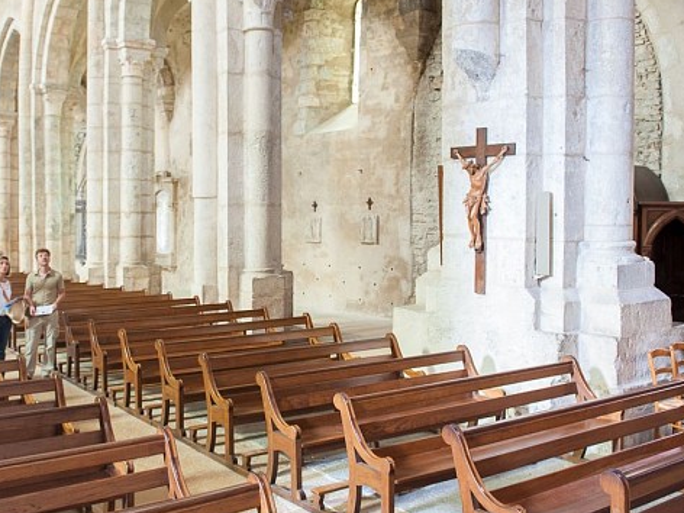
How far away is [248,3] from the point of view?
1106 centimetres

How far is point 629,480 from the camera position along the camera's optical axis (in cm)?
334

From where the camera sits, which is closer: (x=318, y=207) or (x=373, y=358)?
(x=373, y=358)

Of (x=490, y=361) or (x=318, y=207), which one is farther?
(x=318, y=207)

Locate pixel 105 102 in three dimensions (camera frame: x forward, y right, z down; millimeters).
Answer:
(15704, -4549, -2967)

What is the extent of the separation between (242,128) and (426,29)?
5.76 meters

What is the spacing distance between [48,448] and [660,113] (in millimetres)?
9456

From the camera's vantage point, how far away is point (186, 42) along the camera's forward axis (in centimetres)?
2318

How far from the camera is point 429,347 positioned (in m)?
7.82

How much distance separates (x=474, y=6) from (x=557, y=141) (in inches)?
53.0

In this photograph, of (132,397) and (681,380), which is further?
(132,397)

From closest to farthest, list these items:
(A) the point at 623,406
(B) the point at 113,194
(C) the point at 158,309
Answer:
(A) the point at 623,406
(C) the point at 158,309
(B) the point at 113,194

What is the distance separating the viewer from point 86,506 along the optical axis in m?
4.33

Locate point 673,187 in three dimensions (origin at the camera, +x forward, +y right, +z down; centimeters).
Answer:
(1122, 426, -88)

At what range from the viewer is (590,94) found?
23.5 ft

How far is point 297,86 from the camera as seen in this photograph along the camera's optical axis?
1863 centimetres

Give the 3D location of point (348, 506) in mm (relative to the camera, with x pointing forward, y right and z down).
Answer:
(4563, 35, 1381)

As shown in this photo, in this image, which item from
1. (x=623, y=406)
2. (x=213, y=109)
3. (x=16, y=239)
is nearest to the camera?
(x=623, y=406)

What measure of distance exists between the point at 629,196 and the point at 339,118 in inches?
466

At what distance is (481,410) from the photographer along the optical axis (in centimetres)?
524

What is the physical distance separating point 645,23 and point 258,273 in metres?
6.07

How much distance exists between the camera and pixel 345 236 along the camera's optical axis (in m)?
17.7

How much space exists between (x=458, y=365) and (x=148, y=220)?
918 centimetres
